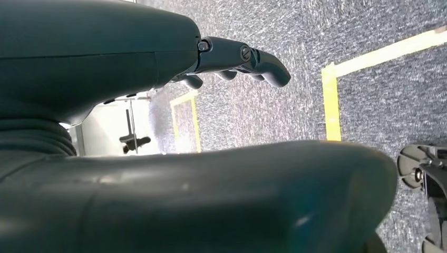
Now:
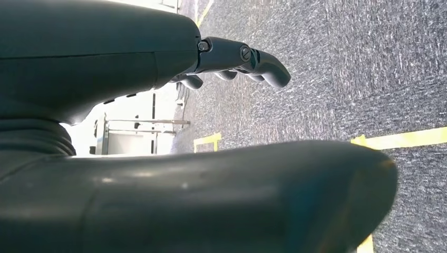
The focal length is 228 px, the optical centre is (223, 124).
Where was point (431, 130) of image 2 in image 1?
[391, 46]
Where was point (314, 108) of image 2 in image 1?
[286, 45]
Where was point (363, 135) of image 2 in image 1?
[332, 63]
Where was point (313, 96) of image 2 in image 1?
[284, 32]
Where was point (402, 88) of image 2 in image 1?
[367, 9]
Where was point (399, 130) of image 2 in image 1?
[364, 52]
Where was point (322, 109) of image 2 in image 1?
[293, 44]
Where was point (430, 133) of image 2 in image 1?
[390, 48]
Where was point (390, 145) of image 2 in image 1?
[357, 67]
